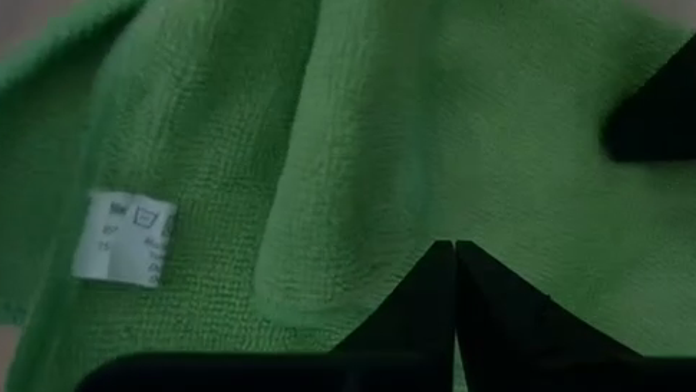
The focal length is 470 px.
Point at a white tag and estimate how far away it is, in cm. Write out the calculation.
Position in the image: (119, 256)
Endpoints: (114, 280), (133, 196)
Size in the image = √((133 - 114)² + (280 - 196)²) = 86 px
Physical size ≈ 2.3 cm
Distance = focal length · physical size / size in the image = 470 · 2.3 / 86 = 12.6 cm
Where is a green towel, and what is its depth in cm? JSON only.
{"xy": [346, 88], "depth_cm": 12.5}
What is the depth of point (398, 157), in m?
0.136
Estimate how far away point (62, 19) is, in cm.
11.6
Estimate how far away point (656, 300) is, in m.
0.164
